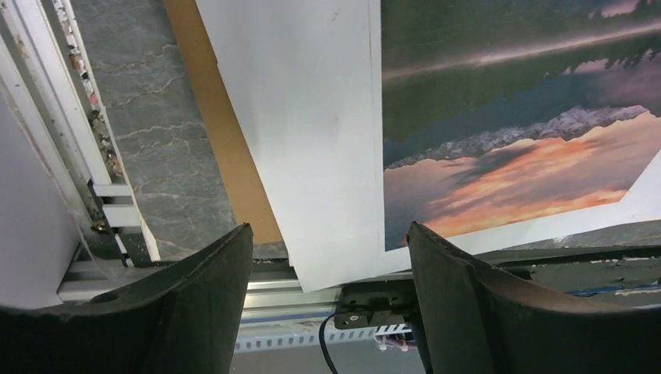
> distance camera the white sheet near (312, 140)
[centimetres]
18.6 centimetres
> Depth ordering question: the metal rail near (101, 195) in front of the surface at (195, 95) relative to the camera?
no
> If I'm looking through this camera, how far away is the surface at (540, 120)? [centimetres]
20.1 centimetres
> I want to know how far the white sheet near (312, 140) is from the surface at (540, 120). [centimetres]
13.7 centimetres
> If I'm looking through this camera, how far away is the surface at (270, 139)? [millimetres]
181 millimetres
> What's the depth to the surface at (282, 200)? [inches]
8.4 inches
